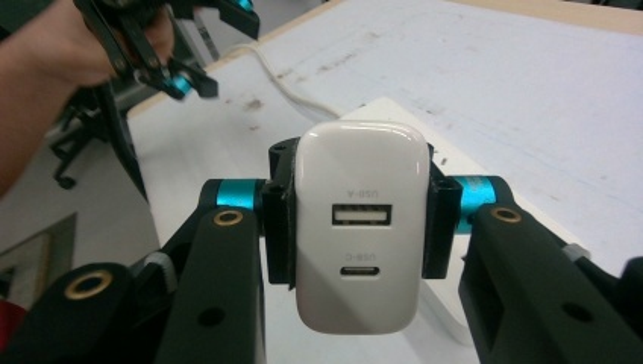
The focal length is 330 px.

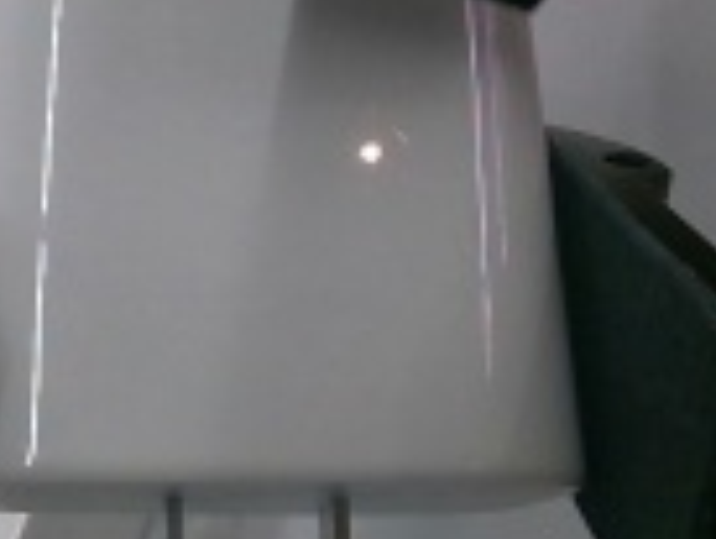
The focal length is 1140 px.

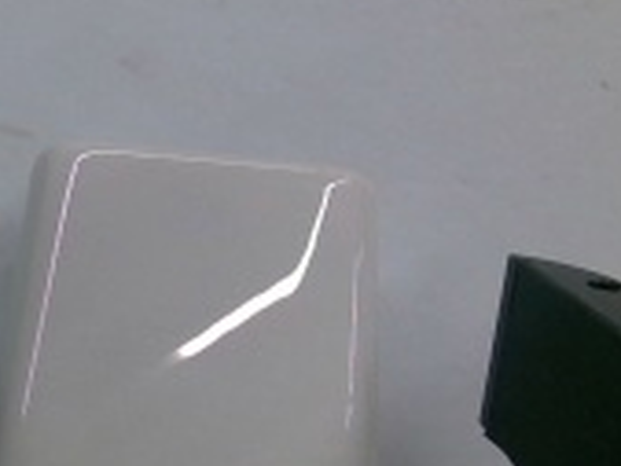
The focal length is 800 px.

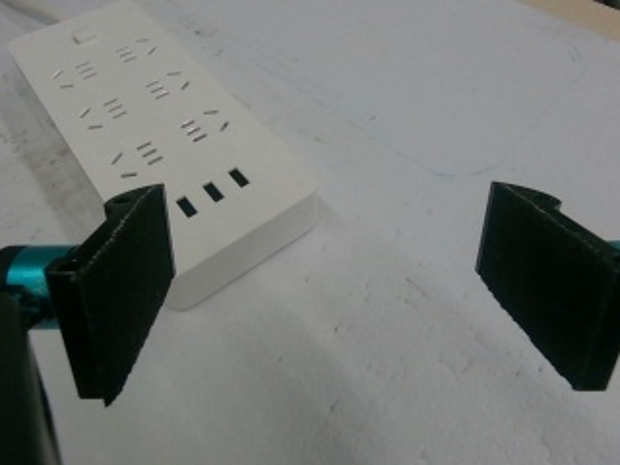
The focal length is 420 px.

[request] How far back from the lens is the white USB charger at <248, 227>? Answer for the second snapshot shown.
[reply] 0.095 m
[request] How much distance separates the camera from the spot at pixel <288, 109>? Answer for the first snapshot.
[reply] 0.416 m
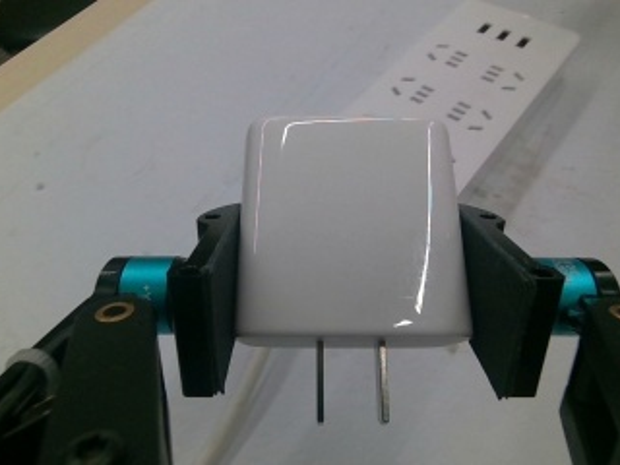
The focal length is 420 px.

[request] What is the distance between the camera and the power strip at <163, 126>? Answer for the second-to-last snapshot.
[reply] 0.214 m
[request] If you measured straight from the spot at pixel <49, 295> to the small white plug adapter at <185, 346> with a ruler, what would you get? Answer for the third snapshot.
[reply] 0.019 m
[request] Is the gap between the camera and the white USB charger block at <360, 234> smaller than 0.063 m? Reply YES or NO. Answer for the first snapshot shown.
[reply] NO
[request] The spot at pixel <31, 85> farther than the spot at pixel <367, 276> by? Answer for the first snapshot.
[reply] 0.208 m
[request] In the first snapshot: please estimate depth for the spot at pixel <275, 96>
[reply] 0.449 m
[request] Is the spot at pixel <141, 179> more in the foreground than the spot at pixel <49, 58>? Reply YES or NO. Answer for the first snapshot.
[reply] NO
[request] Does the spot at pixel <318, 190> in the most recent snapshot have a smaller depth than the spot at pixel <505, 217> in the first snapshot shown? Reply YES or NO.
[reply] NO
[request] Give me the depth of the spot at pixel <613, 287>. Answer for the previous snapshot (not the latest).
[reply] 0.074 m
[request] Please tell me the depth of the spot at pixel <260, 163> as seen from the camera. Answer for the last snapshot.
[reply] 0.109 m
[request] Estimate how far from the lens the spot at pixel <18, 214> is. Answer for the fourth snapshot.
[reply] 0.217 m
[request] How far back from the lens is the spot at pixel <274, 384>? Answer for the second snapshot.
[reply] 0.094 m
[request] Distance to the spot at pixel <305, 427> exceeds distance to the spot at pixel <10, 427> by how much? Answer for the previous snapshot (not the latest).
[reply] 0.117 m
